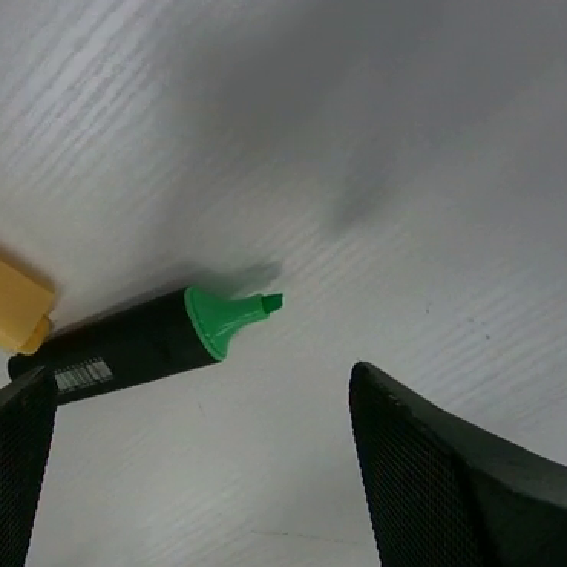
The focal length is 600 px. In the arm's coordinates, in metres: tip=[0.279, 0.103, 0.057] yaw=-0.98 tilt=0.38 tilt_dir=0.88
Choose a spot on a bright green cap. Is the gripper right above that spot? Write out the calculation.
Bright green cap: at (218, 319)
Spot straight below the gripper: (214, 294)
Error right in the picture ≈ 0.001 m
Error up in the picture ≈ -0.007 m
Picture right, in the arm's axes = (cos(yaw), sin(yaw)) = (cos(-0.98), sin(-0.98)) = (0.557, -0.830)
Picture up, in the arm's axes = (-sin(yaw), cos(yaw)) = (0.830, 0.557)
Move = error right · picture right + error up · picture up = 0.001 · (0.557, -0.830) + (-0.007) · (0.830, 0.557) = (-0.005, -0.005) m
New position = tip + move = (0.279, 0.103) + (-0.005, -0.005) = (0.274, 0.098) m
Distance to move = √((-0.005)² + (-0.005)²) = 0.007 m
Lined up (within 0.02 m)? 0.007 < 0.02, so yes
